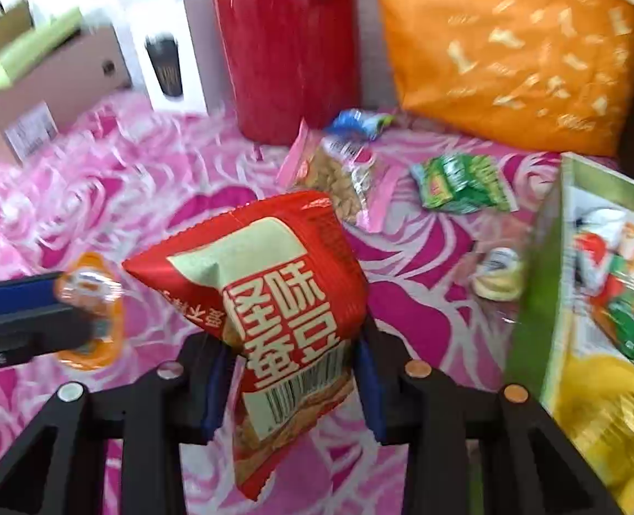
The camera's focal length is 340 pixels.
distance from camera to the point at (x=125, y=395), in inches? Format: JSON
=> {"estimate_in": 2.8}
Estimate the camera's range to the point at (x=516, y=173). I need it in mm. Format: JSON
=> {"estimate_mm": 243}
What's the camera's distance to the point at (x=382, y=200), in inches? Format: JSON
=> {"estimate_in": 9.5}
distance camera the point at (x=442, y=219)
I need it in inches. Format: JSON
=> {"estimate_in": 9.1}
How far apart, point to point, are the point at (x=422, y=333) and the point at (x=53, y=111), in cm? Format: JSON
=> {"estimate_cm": 54.0}
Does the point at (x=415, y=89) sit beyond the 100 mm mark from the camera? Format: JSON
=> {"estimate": true}
